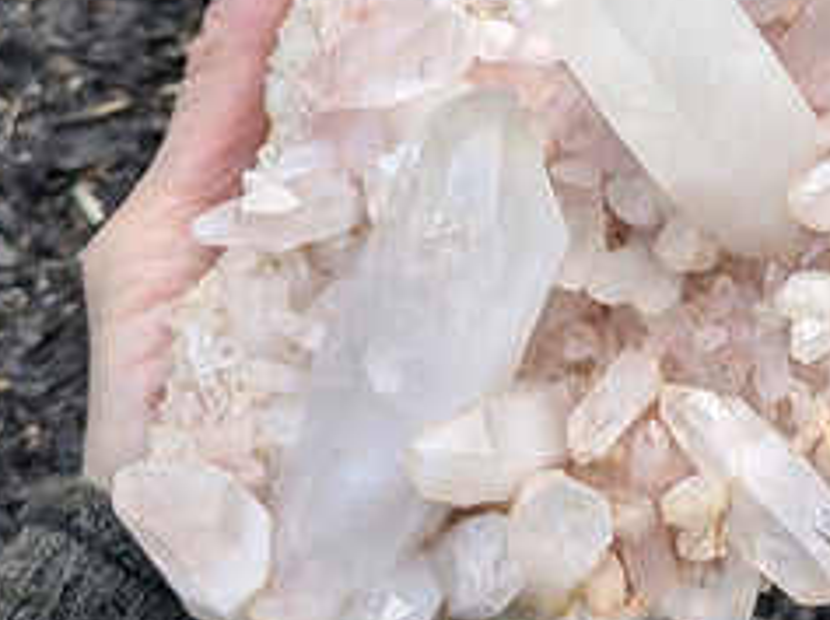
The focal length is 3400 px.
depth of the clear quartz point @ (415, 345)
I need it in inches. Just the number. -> 20.2
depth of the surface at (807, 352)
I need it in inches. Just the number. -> 20.7
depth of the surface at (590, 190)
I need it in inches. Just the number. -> 21.2
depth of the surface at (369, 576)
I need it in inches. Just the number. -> 20.5
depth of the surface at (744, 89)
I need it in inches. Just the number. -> 20.5
